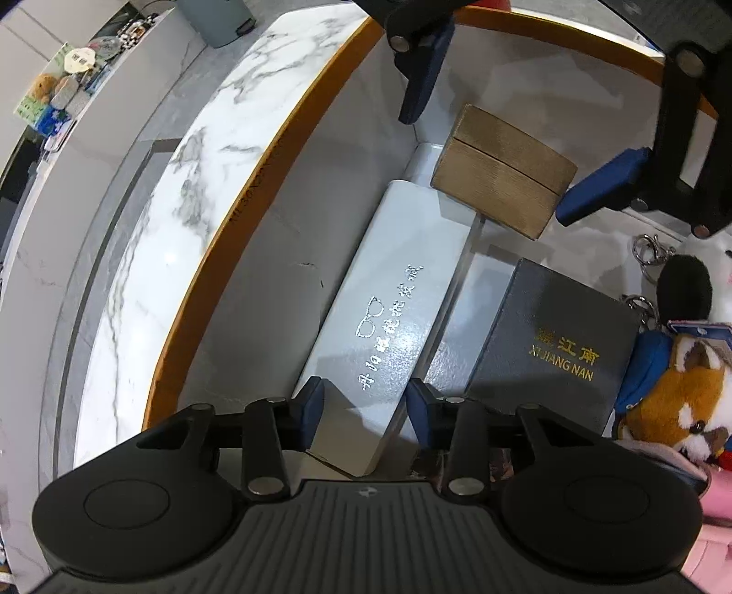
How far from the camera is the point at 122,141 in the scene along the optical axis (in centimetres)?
94.7

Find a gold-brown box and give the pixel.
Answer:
(503, 169)

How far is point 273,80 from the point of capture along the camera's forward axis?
0.989ft

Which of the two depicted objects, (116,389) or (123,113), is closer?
(116,389)

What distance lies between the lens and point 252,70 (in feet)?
1.04

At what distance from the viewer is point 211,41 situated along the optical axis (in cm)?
99.3

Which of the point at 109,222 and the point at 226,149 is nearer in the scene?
the point at 226,149

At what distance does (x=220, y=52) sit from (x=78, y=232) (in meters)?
0.90

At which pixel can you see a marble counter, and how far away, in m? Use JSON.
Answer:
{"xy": [151, 229], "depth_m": 0.287}

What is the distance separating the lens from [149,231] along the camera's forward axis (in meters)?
0.29

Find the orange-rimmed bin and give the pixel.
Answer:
[255, 192]

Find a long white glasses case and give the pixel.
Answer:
[393, 311]

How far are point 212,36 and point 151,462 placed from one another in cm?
157.4

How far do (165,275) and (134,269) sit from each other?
5.4cm

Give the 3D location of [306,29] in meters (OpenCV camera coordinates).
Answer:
(-0.077, -0.348, 0.320)

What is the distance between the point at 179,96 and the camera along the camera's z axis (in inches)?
39.16

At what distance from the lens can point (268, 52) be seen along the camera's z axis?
0.32 meters

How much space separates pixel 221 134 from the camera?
0.968ft

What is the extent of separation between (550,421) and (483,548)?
0.05 metres

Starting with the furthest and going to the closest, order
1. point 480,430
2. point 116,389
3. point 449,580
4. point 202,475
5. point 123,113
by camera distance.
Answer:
point 123,113 > point 116,389 > point 480,430 > point 202,475 > point 449,580

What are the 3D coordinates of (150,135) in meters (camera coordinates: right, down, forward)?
(-0.823, -0.645, 0.979)
